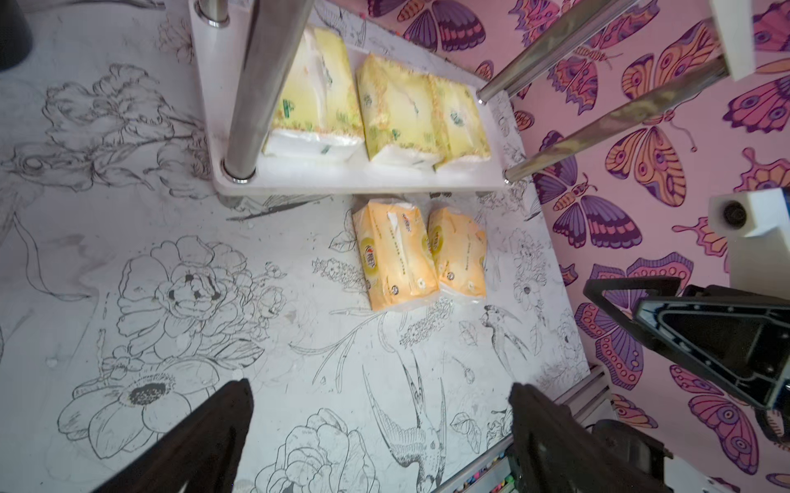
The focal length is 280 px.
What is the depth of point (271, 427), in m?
0.268
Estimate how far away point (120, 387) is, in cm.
22.1
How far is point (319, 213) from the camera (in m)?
0.357
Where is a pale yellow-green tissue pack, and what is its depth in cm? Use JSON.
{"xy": [317, 122], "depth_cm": 25.7}
